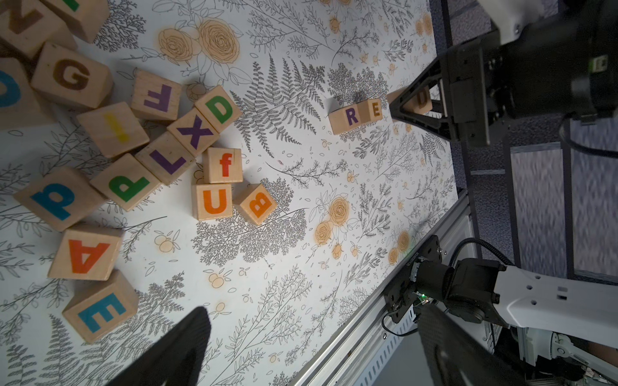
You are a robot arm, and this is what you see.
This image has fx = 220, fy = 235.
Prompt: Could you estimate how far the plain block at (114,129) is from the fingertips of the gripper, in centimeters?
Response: About 17.7 centimeters.

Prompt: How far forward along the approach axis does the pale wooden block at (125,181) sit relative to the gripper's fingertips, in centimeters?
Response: About 8.1 centimeters.

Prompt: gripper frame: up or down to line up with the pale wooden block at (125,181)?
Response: Up.

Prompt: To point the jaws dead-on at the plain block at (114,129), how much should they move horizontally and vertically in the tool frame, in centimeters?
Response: 13.9 centimeters left, 5.6 centimeters up.

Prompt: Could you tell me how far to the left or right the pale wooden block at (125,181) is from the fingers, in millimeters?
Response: 135 millimeters left.

